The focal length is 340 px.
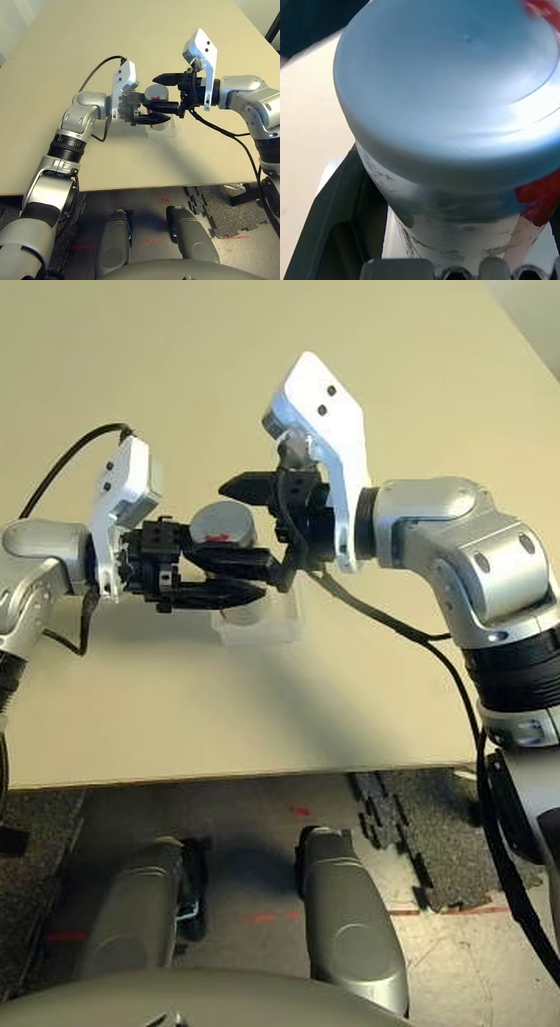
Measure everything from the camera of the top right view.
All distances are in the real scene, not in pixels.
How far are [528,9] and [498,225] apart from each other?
53 mm

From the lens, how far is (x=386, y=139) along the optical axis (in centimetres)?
6.6

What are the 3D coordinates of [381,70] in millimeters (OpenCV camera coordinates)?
(-8, -15, 73)

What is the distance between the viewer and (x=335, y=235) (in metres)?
0.086

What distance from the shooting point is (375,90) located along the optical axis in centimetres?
7.0

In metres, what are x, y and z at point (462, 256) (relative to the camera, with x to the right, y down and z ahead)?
(0.013, 0.034, 0.100)

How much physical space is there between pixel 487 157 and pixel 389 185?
0.027 meters

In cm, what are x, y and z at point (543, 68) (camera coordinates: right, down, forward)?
(2.6, -1.5, 6.9)

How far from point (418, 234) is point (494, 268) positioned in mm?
36

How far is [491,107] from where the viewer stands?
65mm

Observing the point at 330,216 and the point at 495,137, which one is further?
the point at 330,216

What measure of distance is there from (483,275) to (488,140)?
2.5cm

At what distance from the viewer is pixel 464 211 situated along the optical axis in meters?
0.075

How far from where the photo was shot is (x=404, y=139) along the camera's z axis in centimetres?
6.4

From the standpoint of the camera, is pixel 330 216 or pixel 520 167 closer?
pixel 520 167

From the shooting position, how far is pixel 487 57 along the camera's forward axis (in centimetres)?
7.2

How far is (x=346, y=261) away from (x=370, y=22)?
6.2cm

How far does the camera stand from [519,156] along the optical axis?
0.201ft

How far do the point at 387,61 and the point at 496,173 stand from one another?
34 mm

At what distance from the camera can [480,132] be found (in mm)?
63
